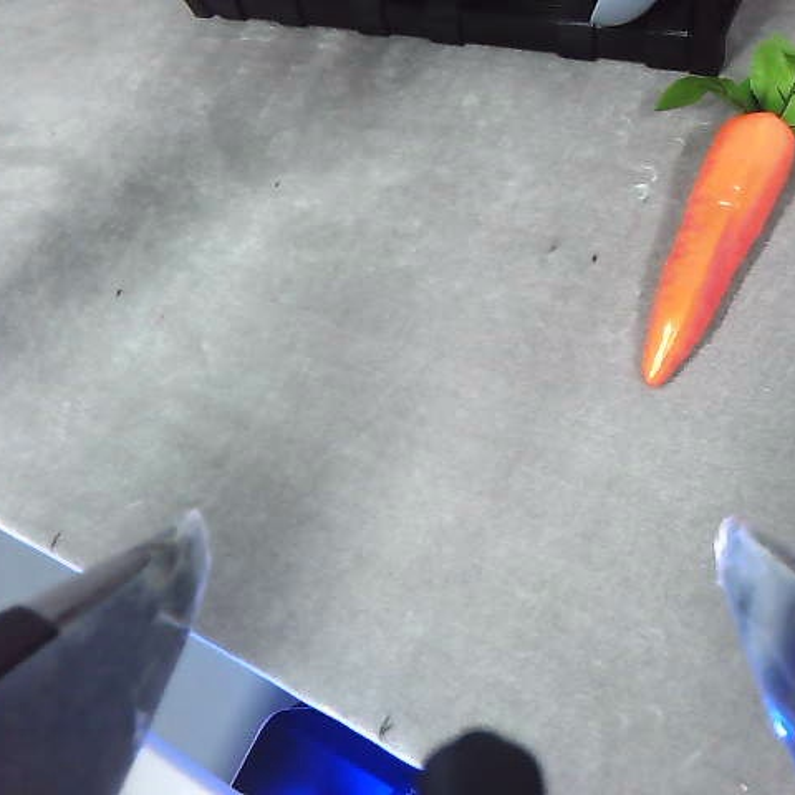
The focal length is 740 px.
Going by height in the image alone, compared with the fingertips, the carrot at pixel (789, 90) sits higher.
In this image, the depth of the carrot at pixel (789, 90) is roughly 368 mm.
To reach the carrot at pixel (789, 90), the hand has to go right.
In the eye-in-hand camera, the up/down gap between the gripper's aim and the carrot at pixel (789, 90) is 79 mm up.
